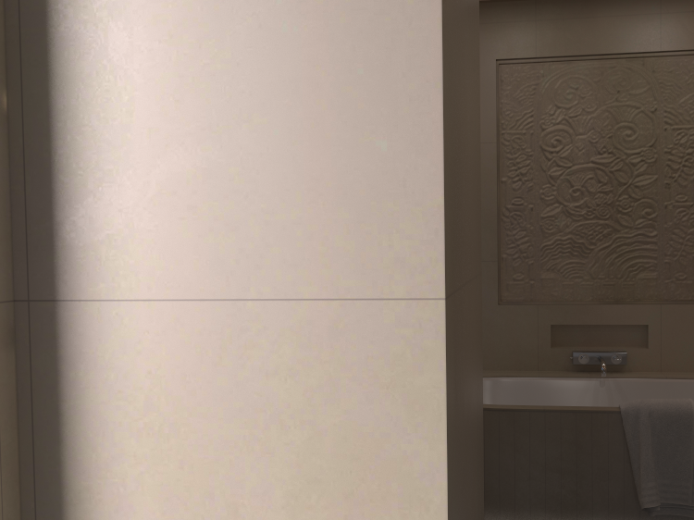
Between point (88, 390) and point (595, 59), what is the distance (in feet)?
13.0

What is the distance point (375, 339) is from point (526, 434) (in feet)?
8.89

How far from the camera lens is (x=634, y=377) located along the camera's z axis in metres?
4.14

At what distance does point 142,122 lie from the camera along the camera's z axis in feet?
2.93

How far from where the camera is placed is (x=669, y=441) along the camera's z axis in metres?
3.22

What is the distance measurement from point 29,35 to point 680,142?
395cm

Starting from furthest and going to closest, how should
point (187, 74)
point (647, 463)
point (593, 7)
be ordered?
point (593, 7), point (647, 463), point (187, 74)

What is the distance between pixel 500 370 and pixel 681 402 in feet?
4.24

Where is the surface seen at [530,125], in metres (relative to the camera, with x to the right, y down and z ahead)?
(0.99, -0.73, 4.41)

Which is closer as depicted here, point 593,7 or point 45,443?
point 45,443

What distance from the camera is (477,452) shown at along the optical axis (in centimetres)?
138

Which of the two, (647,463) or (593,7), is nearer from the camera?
(647,463)

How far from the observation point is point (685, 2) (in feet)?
13.8

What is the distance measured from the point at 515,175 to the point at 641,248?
30.4 inches

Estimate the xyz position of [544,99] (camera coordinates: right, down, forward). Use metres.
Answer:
(1.06, -0.86, 4.39)

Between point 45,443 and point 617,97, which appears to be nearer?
point 45,443

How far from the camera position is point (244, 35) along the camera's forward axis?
868 millimetres

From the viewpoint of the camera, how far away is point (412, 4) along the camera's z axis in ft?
2.72

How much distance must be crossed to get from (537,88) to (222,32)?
3768 millimetres

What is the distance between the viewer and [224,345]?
0.88 metres

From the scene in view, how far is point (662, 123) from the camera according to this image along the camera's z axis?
168 inches

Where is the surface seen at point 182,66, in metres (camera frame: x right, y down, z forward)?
(-0.17, -0.20, 0.88)

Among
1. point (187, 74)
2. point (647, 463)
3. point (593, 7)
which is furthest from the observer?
point (593, 7)
